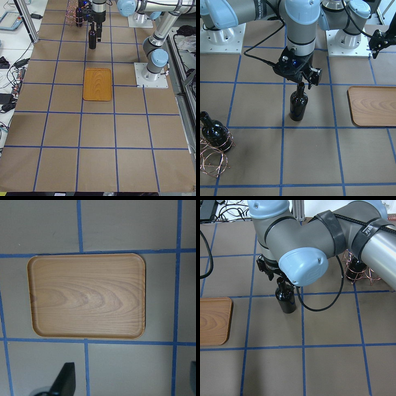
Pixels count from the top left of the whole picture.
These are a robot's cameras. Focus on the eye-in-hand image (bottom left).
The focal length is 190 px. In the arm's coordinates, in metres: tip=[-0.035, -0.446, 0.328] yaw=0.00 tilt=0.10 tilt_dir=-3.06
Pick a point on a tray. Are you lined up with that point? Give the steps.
Tray: pixel (86, 296)
Spot straight below the gripper: (135, 305)
Offset right in the picture ≈ -0.128 m
Offset up in the picture ≈ 0.025 m
Picture right, in the arm's axes = (cos(yaw), sin(yaw)) = (cos(0.00), sin(0.00)) = (1.000, 0.000)
Picture up, in the arm's axes = (-sin(yaw), cos(yaw)) = (0.000, 1.000)
Move = offset right * picture right + offset up * picture up = -0.128 * (1.000, 0.000) + 0.025 * (0.000, 1.000) = (-0.128, 0.025) m
Target = tip + move = (-0.035, -0.446) + (-0.128, 0.025) = (-0.163, -0.421) m
Length of the move = sqrt((-0.128)^2 + 0.025^2) = 0.130 m
Lined up (within 0.02 m)? 0.130 >= 0.02, so no
